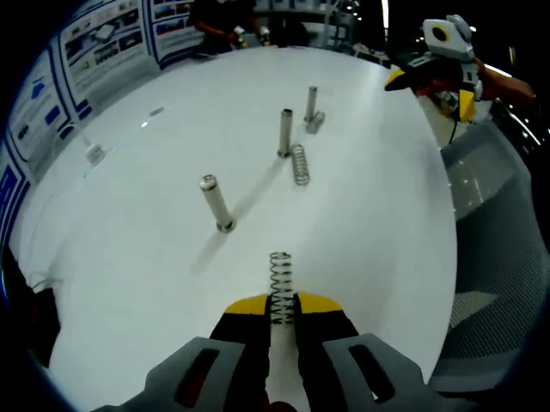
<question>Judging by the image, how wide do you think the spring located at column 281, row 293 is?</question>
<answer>0.016 m.</answer>
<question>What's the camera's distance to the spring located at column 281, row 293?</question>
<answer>0.127 m.</answer>
